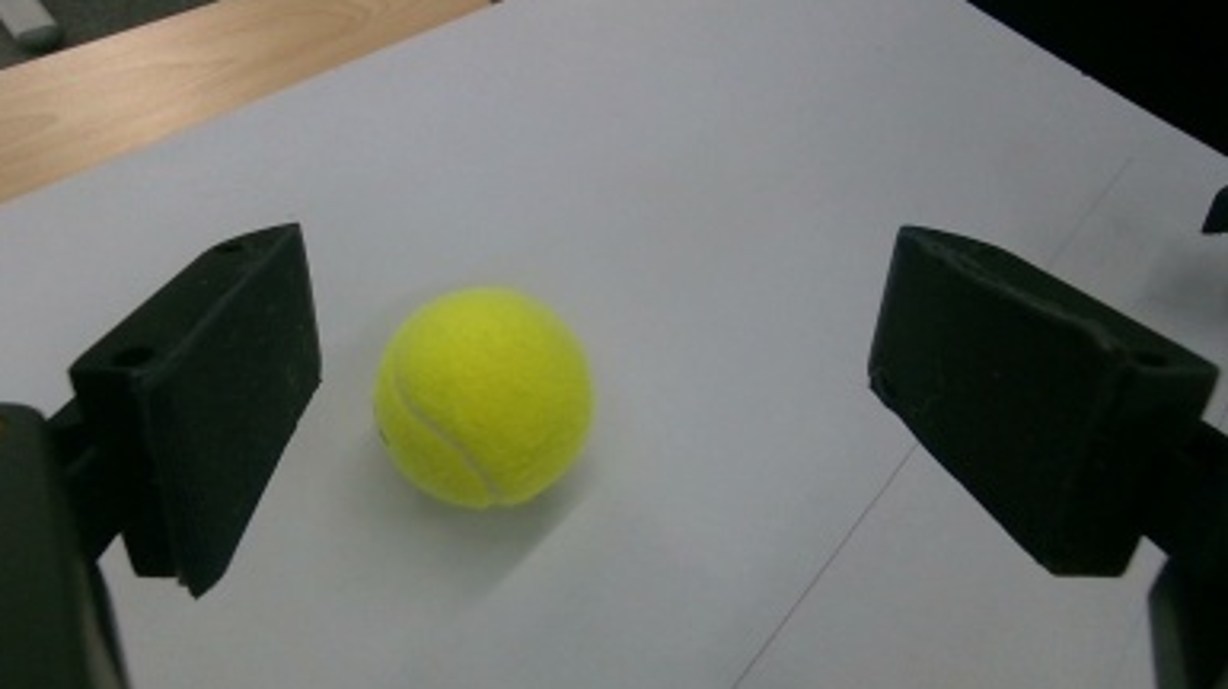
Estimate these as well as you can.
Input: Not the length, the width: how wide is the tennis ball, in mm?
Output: 63 millimetres
